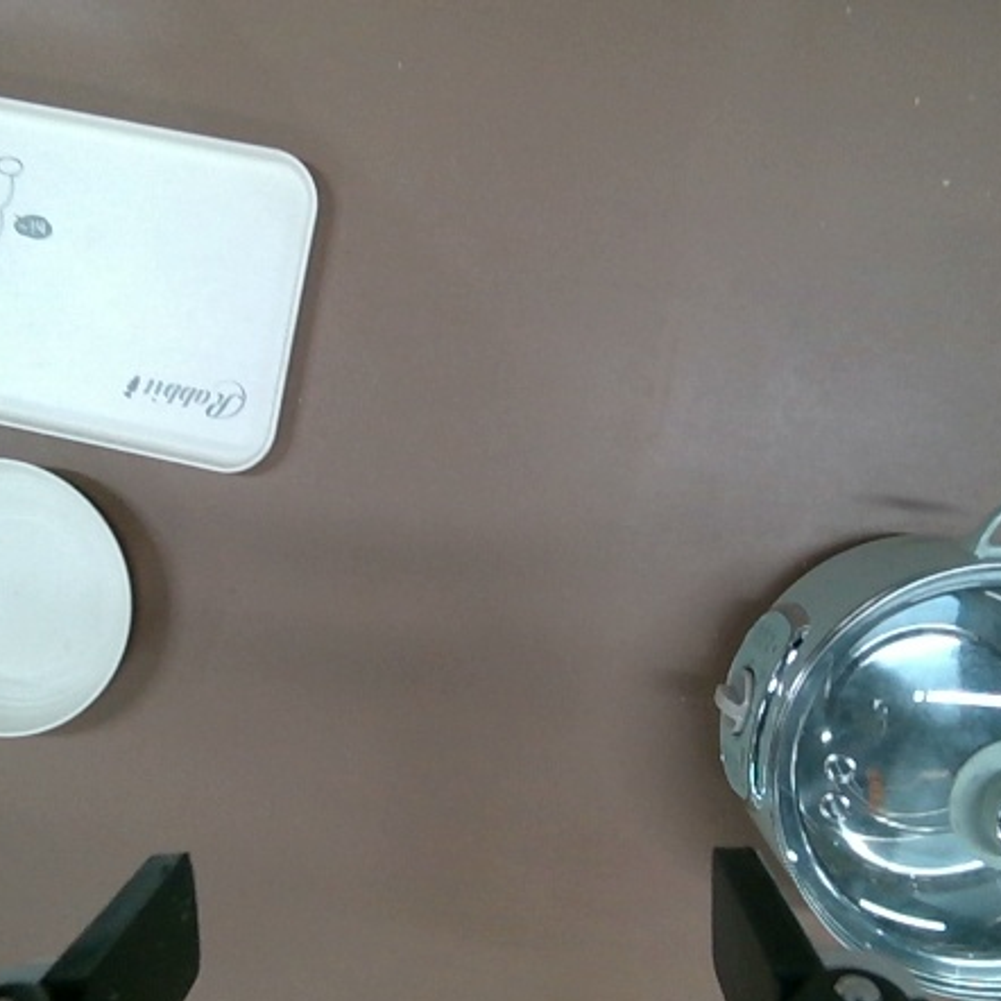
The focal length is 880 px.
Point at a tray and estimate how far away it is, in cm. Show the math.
Location: (87, 277)
Opposite edges: (55, 432), (114, 121)
Apparent size = sqrt((114 - 55)**2 + (432 - 121)**2) = 317 px
Actual size ~ 22.0 cm
Distance from the camera = focal length * actual size / apparent size = 880 * 22.0 / 317 = 61.1 cm
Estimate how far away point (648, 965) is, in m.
0.624
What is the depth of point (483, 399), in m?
0.600
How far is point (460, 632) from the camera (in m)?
0.615
